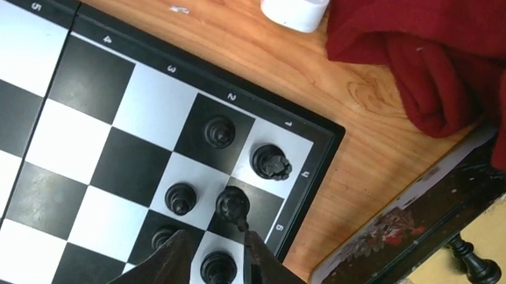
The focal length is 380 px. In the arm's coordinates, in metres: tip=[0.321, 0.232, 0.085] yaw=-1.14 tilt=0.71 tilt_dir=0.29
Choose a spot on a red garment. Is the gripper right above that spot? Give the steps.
Red garment: at (489, 46)
Spot straight below the gripper: (209, 211)
Offset right in the picture ≈ 0.111 m
Offset up in the picture ≈ 0.076 m
Picture right, in the arm's axes = (cos(yaw), sin(yaw)) = (cos(-1.14), sin(-1.14)) = (0.418, -0.909)
Picture up, in the arm's axes = (-sin(yaw), cos(yaw)) = (0.909, 0.418)
Move = offset right × picture right + offset up × picture up = 0.111 × (0.418, -0.909) + 0.076 × (0.909, 0.418) = (0.115, -0.069) m
New position = tip + move = (0.321, 0.232) + (0.115, -0.069) = (0.436, 0.163) m
Distance to move = √(0.115² + (-0.069)²) = 0.134 m
Lined up (within 0.02 m)? 0.134 ≥ 0.02, so no
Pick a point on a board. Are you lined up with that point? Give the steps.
Board: at (37, 109)
Spot straight below the gripper: (209, 211)
Offset right in the picture ≈ -0.081 m
Offset up in the picture ≈ 0.051 m
Picture right, in the arm's axes = (cos(yaw), sin(yaw)) = (cos(-1.14), sin(-1.14)) = (0.418, -0.909)
Picture up, in the arm's axes = (-sin(yaw), cos(yaw)) = (0.909, 0.418)
Move = offset right × picture right + offset up × picture up = -0.081 × (0.418, -0.909) + 0.051 × (0.909, 0.418) = (0.013, 0.095) m
New position = tip + move = (0.321, 0.232) + (0.013, 0.095) = (0.334, 0.327) m
Distance to move = √(0.013² + 0.095²) = 0.096 m
Lined up (within 0.02 m)? 0.096 ≥ 0.02, so no
